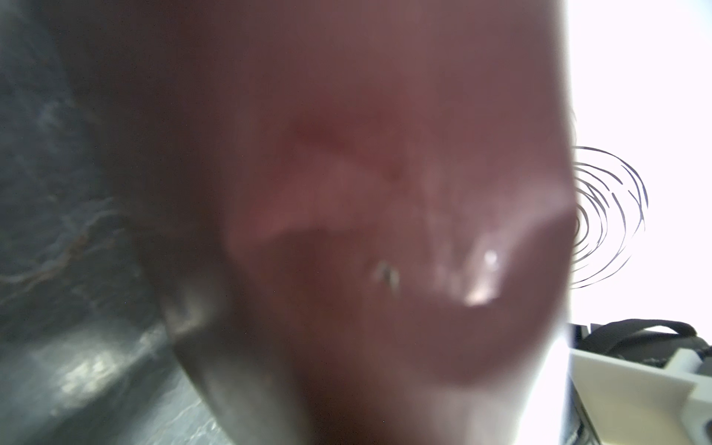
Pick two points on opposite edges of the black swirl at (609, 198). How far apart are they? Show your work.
Actual size ≈ 25.9 cm
Opposite edges: (608, 276), (611, 154)
Apparent size = sqrt((611 - 608)^2 + (276 - 154)^2) = 122 px
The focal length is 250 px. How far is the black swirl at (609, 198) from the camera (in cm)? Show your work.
Distance from the camera = focal length * actual size / apparent size = 250 * 25.9 / 122 = 53.1 cm
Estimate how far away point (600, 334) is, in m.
0.192
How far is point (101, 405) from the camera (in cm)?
6.6
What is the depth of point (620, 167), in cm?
49.9
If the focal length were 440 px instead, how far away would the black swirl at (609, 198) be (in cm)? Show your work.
Distance from the camera = focal length * actual size / apparent size = 440 * 25.9 / 122 = 93.4 cm
